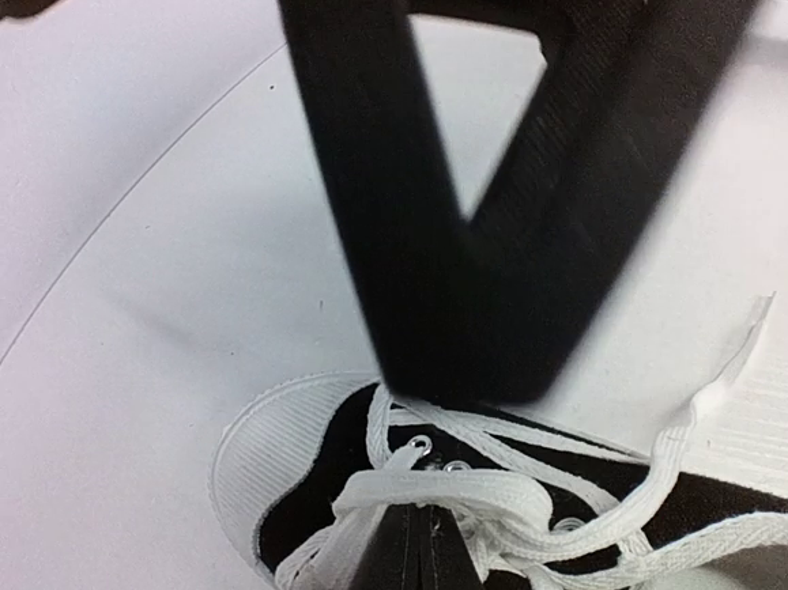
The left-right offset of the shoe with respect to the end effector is 3.1 centimetres right.
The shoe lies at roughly 8.3 centimetres from the camera.
